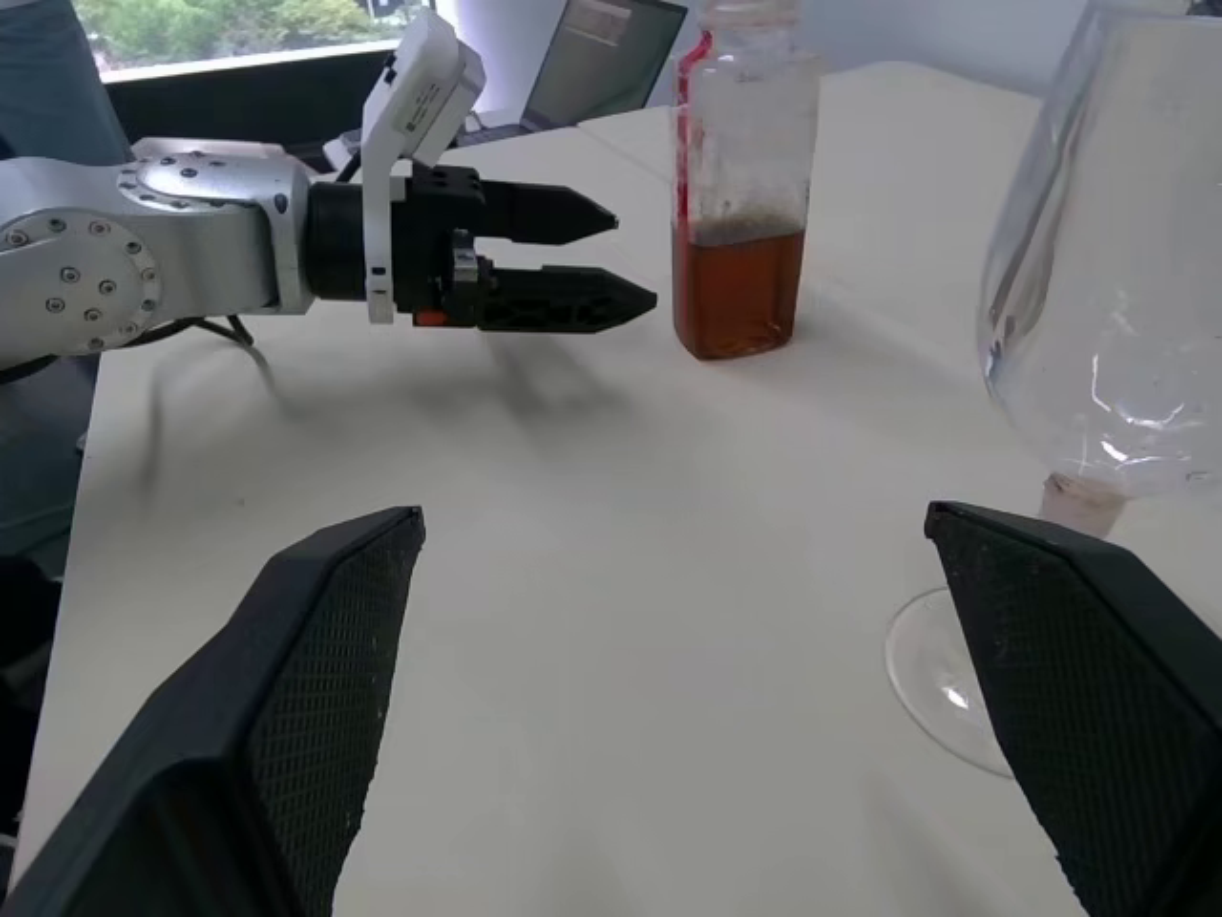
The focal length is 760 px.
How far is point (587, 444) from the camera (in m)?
0.319
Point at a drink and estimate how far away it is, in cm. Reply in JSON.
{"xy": [736, 287], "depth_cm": 34.8}
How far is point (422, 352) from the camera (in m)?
0.386
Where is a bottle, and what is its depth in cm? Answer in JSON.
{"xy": [749, 86], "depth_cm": 29.5}
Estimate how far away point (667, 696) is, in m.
0.221
